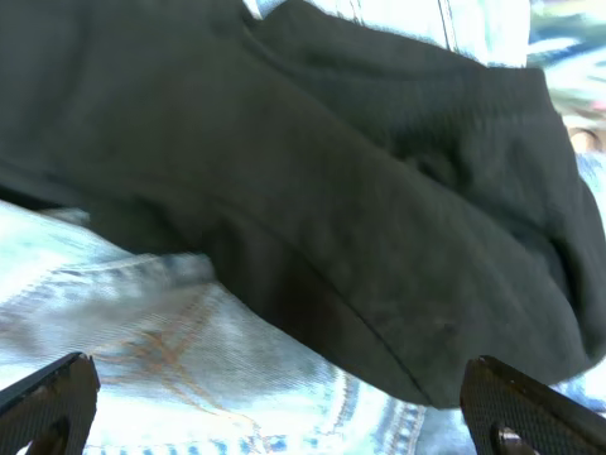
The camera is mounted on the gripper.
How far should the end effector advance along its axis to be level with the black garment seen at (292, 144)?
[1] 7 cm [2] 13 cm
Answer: 1
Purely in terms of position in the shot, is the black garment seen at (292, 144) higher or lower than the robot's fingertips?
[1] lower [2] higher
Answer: 2
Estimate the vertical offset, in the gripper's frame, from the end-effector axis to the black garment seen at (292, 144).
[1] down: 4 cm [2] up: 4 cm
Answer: 2
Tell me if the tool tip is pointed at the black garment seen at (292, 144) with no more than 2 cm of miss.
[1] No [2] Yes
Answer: 1
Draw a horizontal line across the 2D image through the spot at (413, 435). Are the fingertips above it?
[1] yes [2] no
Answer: 1
